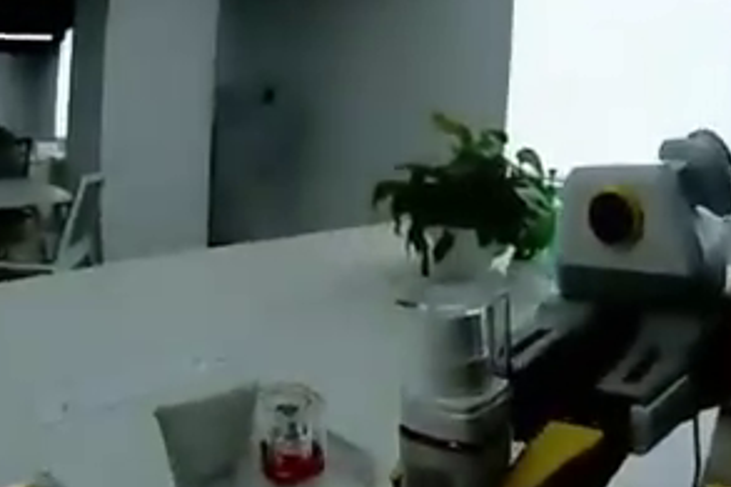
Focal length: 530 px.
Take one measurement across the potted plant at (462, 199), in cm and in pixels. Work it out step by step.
Actual span: about 33.6 cm
Endpoints: (415, 162), (532, 255)
Apparent span = sqrt((532 - 415)^2 + (255 - 162)^2) = 149 px
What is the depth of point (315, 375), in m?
0.678
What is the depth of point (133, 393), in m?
0.580
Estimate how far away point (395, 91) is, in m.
2.974
